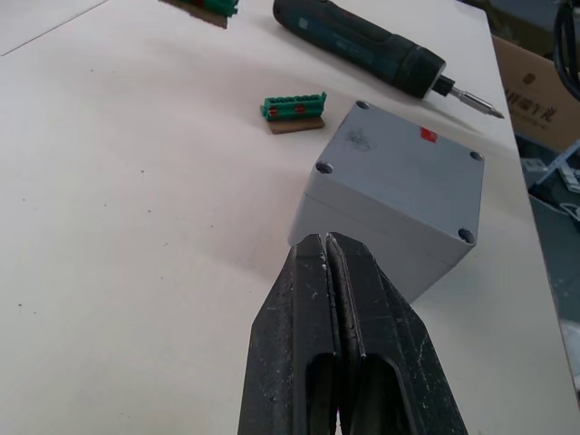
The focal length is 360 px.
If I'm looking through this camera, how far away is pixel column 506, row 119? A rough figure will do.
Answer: About 351mm.
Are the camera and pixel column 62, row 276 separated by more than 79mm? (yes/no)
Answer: Yes.
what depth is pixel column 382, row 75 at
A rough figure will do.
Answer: About 326mm.
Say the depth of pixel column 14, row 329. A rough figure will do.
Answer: About 144mm.
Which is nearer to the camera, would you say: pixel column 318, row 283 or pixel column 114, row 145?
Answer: Pixel column 318, row 283.
